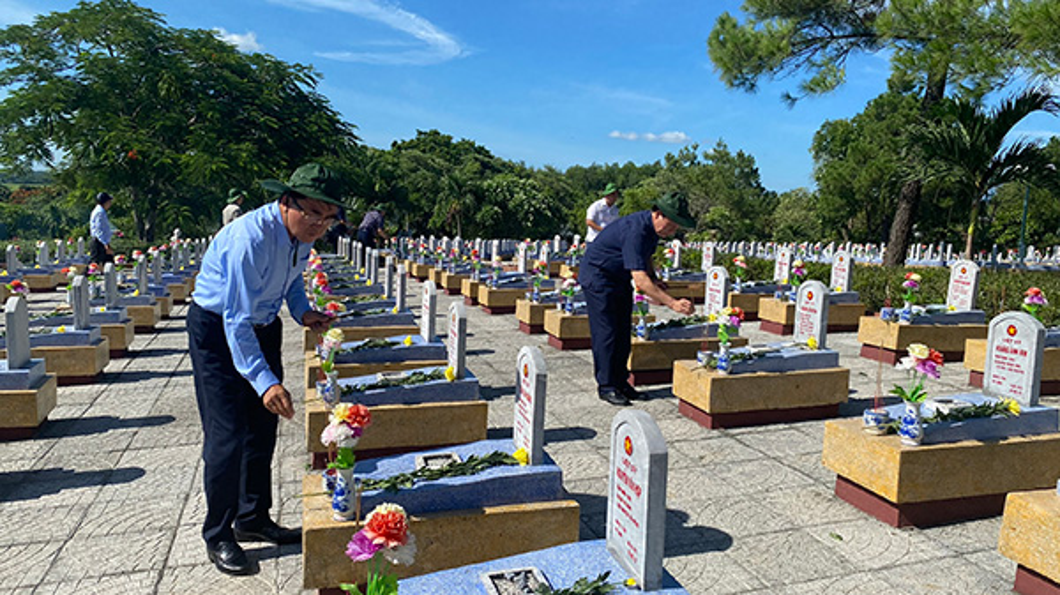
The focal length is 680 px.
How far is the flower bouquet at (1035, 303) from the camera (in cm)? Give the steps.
Edge pixels: (1039, 288), (1030, 314)
Real size ≈ 31.0 cm
Size in the image = sqrt((1039 - 1030)^2 + (314 - 288)^2) = 28 px
Distance from the camera = focal length * real size / size in the image = 680 * 31.0 / 28 = 752.9 cm
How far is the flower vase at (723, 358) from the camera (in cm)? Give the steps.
Edge pixels: (723, 342), (724, 373)
Real size ≈ 27.2 cm
Size in the image = sqrt((724 - 723)^2 + (373 - 342)^2) = 31 px
Distance from the camera = focal length * real size / size in the image = 680 * 27.2 / 31 = 596.6 cm
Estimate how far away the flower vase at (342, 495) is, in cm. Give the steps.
Edge pixels: (344, 468), (343, 521)
Real size ≈ 24.6 cm
Size in the image = sqrt((344 - 343)^2 + (521 - 468)^2) = 53 px
Distance from the camera = focal length * real size / size in the image = 680 * 24.6 / 53 = 315.6 cm
